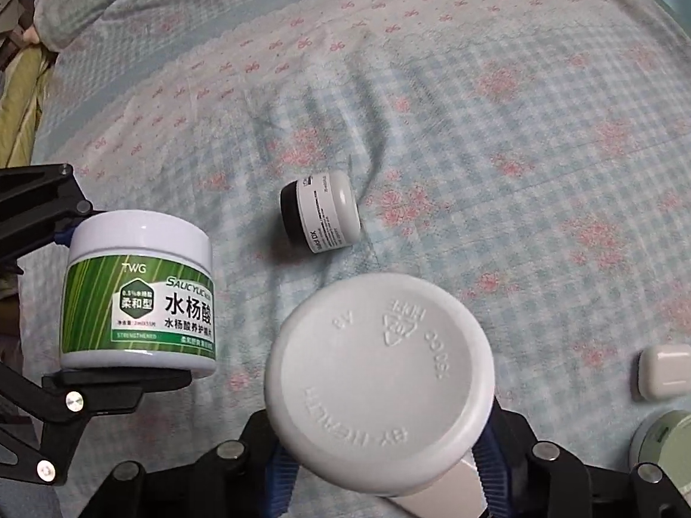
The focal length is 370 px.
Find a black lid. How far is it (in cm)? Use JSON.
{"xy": [292, 216], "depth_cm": 23.7}
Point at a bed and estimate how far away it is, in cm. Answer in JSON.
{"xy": [564, 148], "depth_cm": 26.9}
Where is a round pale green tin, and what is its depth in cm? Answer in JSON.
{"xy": [674, 444], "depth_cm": 18.4}
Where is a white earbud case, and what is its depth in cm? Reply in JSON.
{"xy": [665, 372], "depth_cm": 21.3}
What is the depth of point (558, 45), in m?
0.29
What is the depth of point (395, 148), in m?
0.28
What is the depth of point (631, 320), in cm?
23.9
